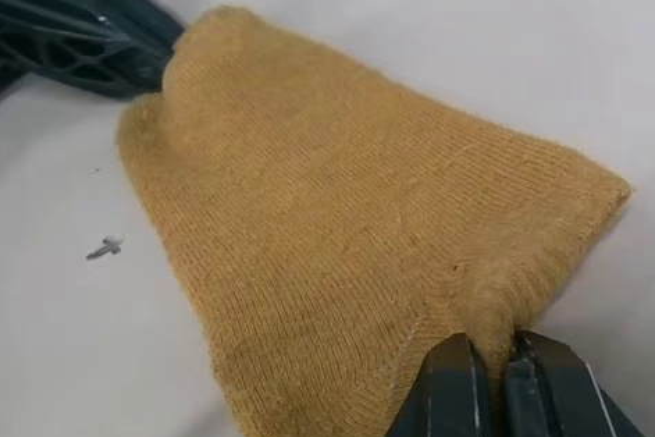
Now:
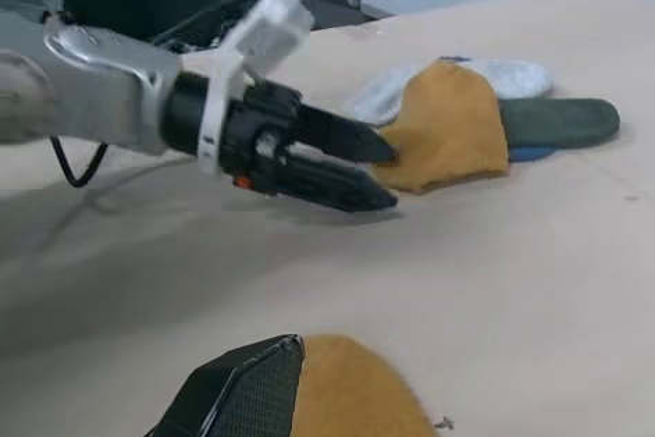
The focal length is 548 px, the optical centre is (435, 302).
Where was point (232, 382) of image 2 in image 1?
on the gripper
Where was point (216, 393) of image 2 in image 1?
on the gripper
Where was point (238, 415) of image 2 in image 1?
on the gripper
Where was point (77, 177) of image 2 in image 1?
out of view
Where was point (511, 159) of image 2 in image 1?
out of view
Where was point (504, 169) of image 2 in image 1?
out of view
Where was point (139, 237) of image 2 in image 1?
out of view
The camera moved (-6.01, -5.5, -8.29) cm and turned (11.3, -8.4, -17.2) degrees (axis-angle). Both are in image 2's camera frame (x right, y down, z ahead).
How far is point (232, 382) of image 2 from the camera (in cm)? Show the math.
In image 1: it moves with the camera, so can't triangulate
Depth by eye ≈ 7.4 cm
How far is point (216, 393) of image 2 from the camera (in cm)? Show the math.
In image 1: it moves with the camera, so can't triangulate
Depth by eye ≈ 7.1 cm
